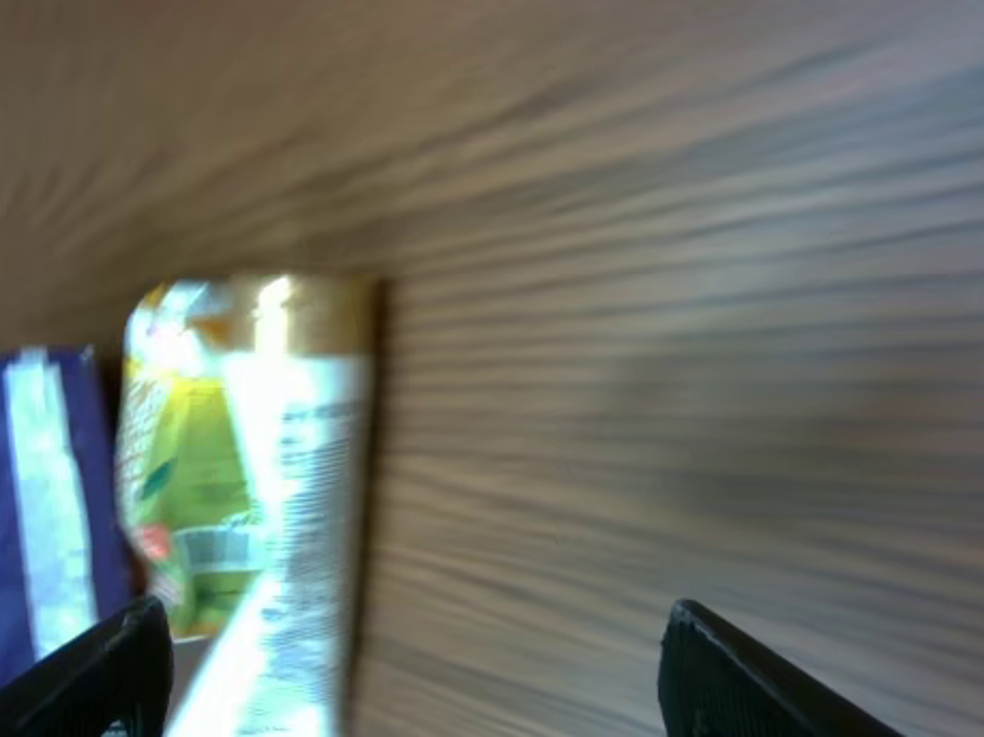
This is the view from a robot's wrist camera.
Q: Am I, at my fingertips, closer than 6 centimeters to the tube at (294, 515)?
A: nope
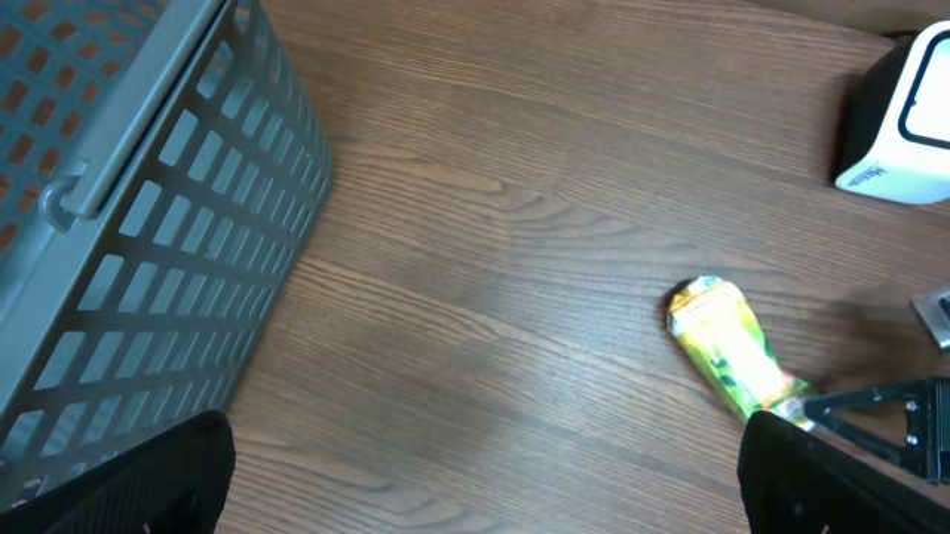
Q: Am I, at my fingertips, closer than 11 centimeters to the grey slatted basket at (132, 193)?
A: nope
